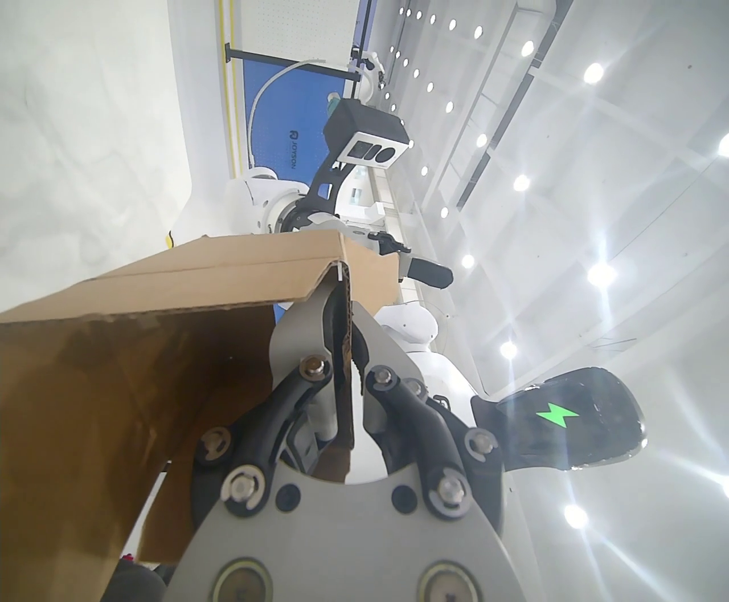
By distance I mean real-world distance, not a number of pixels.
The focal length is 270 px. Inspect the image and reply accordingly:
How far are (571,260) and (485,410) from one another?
4.269m

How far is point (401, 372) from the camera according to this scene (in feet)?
0.304

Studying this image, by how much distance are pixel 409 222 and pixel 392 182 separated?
4.520ft

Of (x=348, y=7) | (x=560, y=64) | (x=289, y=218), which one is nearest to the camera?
(x=289, y=218)

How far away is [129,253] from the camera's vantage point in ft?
1.366

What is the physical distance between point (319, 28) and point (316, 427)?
308.7 centimetres

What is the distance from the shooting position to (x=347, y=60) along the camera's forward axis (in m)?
2.294

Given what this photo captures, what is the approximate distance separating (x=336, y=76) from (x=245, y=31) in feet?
2.698

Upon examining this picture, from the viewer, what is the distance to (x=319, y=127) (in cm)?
272.8

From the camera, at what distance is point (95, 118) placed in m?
0.297

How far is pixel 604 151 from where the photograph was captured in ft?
10.336

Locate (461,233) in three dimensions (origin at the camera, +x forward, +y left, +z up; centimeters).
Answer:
(552.7, -229.8, 147.8)

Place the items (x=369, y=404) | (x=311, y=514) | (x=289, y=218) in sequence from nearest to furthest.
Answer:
(x=311, y=514)
(x=369, y=404)
(x=289, y=218)

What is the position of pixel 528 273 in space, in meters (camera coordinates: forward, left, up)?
(4.230, -2.842, 0.514)

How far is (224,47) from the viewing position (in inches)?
83.37

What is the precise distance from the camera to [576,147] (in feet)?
11.339

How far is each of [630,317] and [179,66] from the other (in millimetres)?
4873

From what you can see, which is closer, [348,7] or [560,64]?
[348,7]

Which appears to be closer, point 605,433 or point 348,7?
point 605,433

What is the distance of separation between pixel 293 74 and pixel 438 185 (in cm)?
436.6

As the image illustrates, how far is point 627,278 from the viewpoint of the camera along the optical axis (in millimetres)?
3037

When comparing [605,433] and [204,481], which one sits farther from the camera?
[605,433]

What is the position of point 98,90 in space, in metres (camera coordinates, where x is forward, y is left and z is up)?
(0.291, 0.297, 0.255)
